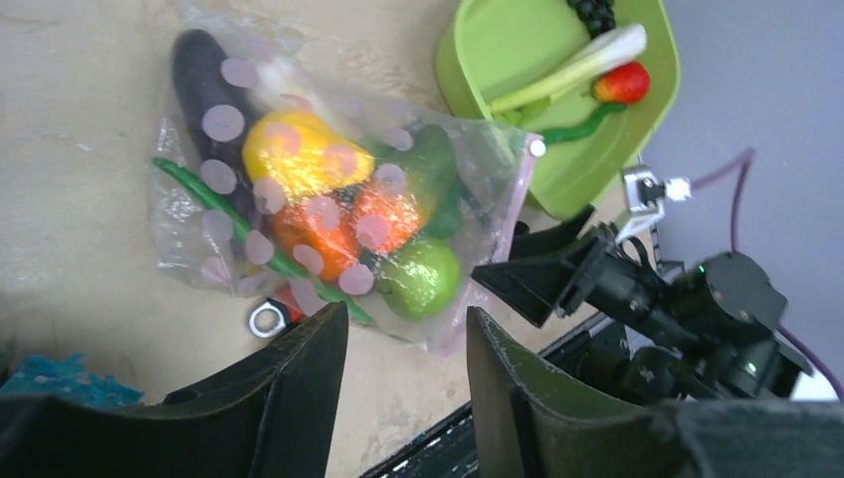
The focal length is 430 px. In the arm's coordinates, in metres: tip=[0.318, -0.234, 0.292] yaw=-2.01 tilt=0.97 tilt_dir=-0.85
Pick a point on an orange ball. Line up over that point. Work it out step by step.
Orange ball: at (392, 214)
Spot straight below the gripper: (275, 276)
Offset right in the image ≈ 0.078 m
Offset up in the image ≈ 0.049 m
Image right, in the arm's axes = (cos(yaw), sin(yaw)) = (cos(-2.01), sin(-2.01)) = (-0.425, -0.905)
Image up, in the arm's axes = (-sin(yaw), cos(yaw)) = (0.905, -0.425)
Move = offset right × image right + offset up × image up = 0.078 × (-0.425, -0.905) + 0.049 × (0.905, -0.425) = (0.011, -0.091) m
Goal = tip + move = (0.318, -0.234) + (0.011, -0.091) = (0.329, -0.325) m
Length of the move = √(0.011² + (-0.091)²) = 0.092 m
Lined up already (within 0.02 m)? 0.092 ≥ 0.02, so no
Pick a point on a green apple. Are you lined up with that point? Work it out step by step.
Green apple: at (423, 279)
Spot straight below the gripper: (275, 276)
Offset right in the image ≈ 0.118 m
Offset up in the image ≈ -0.003 m
Image right, in the arm's axes = (cos(yaw), sin(yaw)) = (cos(-2.01), sin(-2.01)) = (-0.425, -0.905)
Image up, in the arm's axes = (-sin(yaw), cos(yaw)) = (0.905, -0.425)
Move = offset right × image right + offset up × image up = 0.118 × (-0.425, -0.905) + (-0.003) × (0.905, -0.425) = (-0.053, -0.106) m
Goal = tip + move = (0.318, -0.234) + (-0.053, -0.106) = (0.265, -0.340) m
Length of the move = √((-0.053)² + (-0.106)²) = 0.119 m
Lined up (within 0.02 m)? 0.119 ≥ 0.02, so no
